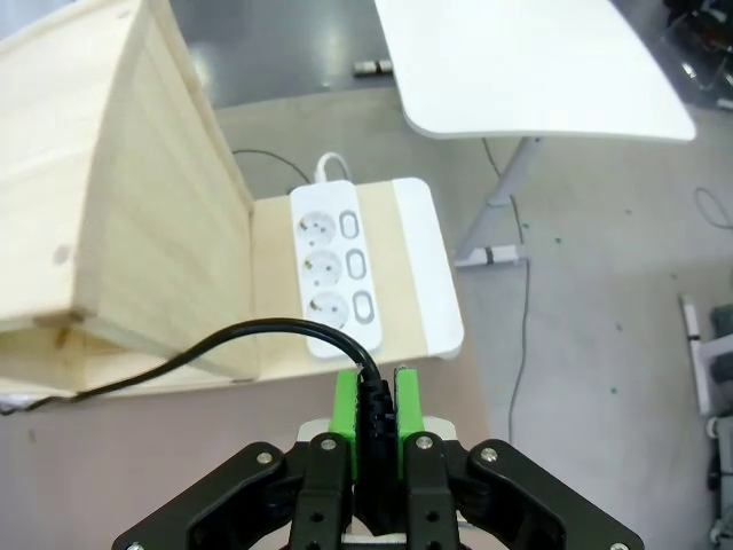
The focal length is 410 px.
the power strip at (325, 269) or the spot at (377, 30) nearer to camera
power strip at (325, 269)
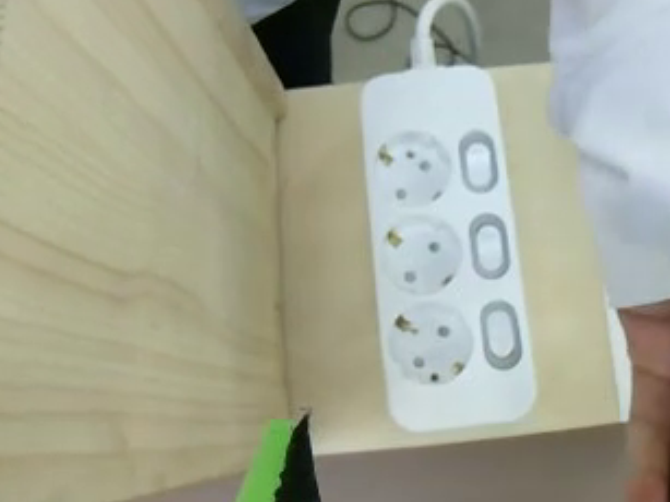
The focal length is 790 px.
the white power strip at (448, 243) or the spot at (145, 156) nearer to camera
spot at (145, 156)
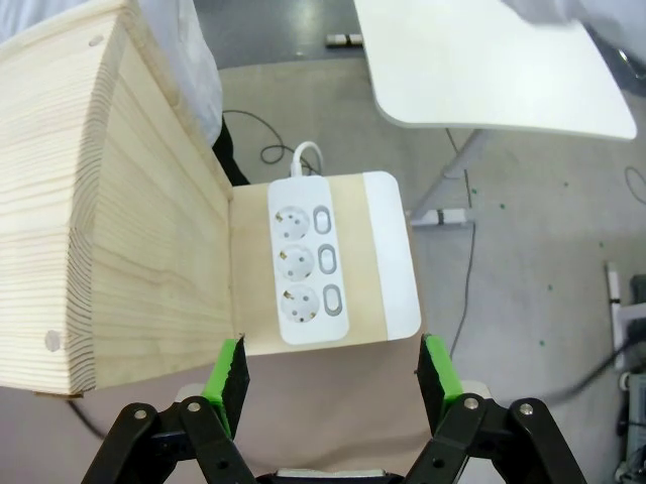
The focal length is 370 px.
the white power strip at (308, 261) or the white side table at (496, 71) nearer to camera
white power strip
